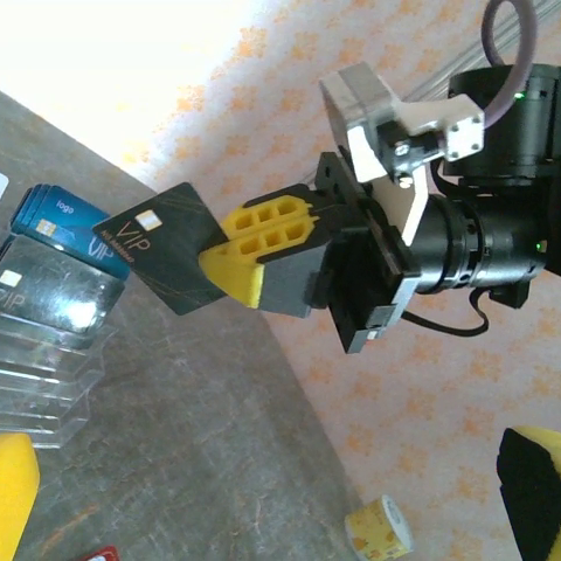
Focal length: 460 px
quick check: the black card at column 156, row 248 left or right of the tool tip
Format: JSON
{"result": "left"}
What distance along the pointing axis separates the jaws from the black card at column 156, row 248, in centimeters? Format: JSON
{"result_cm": 14.8}
